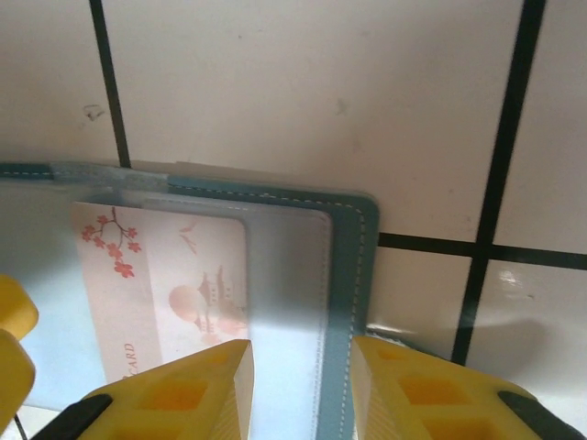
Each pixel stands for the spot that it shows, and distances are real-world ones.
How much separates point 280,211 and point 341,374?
5.5 centimetres

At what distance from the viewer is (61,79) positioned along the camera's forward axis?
0.10 meters

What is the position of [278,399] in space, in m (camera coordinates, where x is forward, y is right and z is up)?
(0.121, -0.005, -0.059)

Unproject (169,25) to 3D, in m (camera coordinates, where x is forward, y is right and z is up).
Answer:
(0.088, -0.031, 0.049)

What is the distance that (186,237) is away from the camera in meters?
0.11

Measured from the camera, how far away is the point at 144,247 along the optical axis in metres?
0.11

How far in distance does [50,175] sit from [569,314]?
0.15m

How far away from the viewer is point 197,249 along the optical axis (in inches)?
4.27

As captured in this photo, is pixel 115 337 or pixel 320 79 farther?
pixel 115 337

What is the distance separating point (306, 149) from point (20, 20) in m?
0.09

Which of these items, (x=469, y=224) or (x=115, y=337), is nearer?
(x=469, y=224)

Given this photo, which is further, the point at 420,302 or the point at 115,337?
the point at 115,337

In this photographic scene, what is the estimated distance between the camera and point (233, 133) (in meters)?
0.09

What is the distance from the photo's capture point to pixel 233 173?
9.8 centimetres

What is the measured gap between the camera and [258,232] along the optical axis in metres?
0.10

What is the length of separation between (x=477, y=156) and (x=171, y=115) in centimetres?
7.7

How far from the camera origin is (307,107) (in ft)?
0.28
